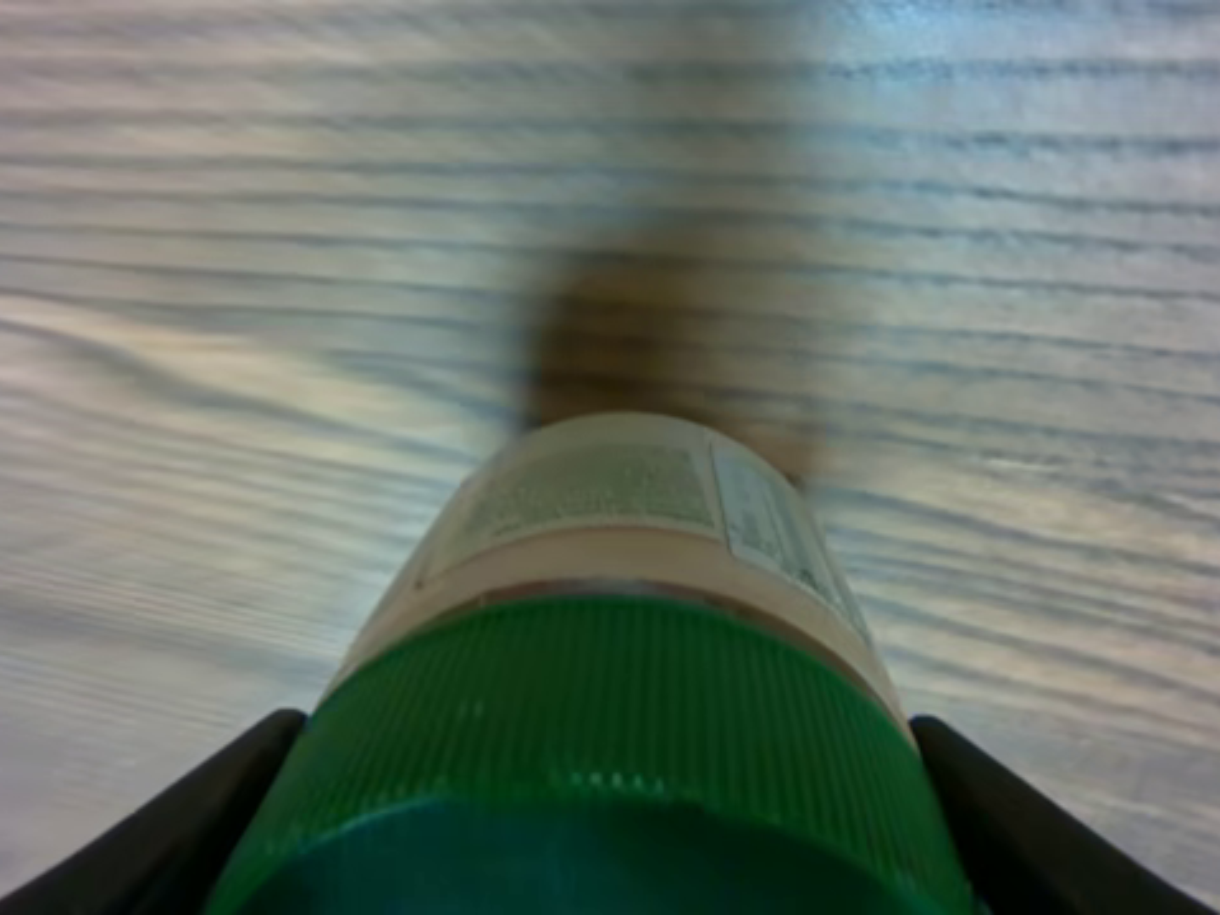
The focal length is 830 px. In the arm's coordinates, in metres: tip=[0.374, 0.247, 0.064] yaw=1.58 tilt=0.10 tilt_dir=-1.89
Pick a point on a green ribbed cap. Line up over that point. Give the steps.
Green ribbed cap: at (608, 702)
Going straight down, the gripper lands at: (651, 493)
Error right in the picture ≈ 0.002 m
Error up in the picture ≈ 0.026 m, after correcting for the viewing angle (in raw pixels, the point is below the landing spot)
Picture right, in the arm's axes = (cos(yaw), sin(yaw)) = (cos(1.58), sin(1.58)) = (-0.009, 1.000)
Picture up, in the arm's axes = (-sin(yaw), cos(yaw)) = (-1.000, -0.009)
Move = error right × picture right + error up × picture up = 0.002 × (-0.009, 1.000) + 0.026 × (-1.000, -0.009) = (-0.026, 0.002) m
Target = tip + move = (0.374, 0.247) + (-0.026, 0.002) = (0.348, 0.249) m
Length of the move = √((-0.026)² + 0.002²) = 0.026 m
Already lined up (within 0.02 m)? 0.026 ≥ 0.02, so no
